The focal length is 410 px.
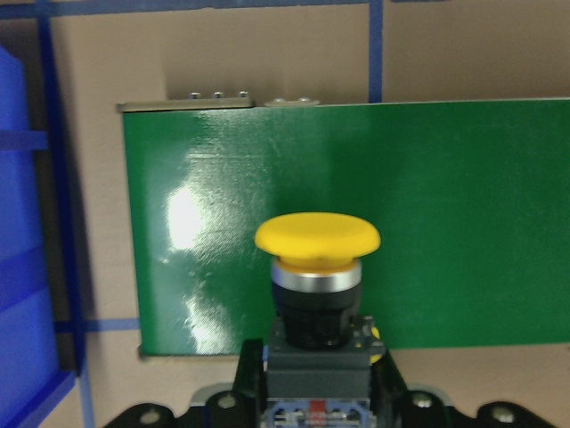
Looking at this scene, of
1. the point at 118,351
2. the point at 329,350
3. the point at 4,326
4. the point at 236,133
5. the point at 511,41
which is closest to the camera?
the point at 329,350

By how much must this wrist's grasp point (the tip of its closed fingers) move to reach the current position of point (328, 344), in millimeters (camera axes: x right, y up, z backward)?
(0, 18, 32)

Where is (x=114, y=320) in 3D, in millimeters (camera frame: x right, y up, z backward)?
(-140, -85, -335)

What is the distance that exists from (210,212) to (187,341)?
84mm

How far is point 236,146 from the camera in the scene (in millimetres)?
244

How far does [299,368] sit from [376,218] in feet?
0.471

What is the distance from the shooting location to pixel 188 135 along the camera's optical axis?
0.243 m

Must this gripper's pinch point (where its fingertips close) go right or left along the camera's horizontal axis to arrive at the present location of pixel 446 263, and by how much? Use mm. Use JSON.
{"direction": "right", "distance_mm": 86}

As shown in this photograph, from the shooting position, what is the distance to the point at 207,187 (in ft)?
0.814

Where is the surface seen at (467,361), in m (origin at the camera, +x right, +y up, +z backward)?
(0.149, -0.121, -0.342)

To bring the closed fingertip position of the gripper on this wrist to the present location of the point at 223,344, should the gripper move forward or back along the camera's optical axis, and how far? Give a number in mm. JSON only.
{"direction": "forward", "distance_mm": 103}

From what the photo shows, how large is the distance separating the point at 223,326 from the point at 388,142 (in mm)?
153

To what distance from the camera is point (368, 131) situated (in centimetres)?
24.4

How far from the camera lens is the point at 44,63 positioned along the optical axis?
0.302 metres

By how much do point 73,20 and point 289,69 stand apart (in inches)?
6.28

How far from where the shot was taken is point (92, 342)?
0.339 meters

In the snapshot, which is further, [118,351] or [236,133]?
[118,351]

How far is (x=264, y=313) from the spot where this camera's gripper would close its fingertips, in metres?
0.104

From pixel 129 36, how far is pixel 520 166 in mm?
278

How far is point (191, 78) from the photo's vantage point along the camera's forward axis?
30.4 centimetres

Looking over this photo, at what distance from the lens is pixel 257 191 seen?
249mm

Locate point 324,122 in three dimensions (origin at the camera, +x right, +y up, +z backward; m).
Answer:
(0.022, 0.055, -0.243)

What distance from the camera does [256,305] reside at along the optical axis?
26.0cm

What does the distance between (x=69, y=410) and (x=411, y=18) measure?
415 mm

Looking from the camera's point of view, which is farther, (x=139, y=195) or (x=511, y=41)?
(x=511, y=41)

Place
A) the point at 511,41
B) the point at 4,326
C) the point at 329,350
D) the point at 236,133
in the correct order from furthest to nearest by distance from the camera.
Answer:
the point at 511,41
the point at 4,326
the point at 236,133
the point at 329,350

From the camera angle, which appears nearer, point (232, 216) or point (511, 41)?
point (232, 216)
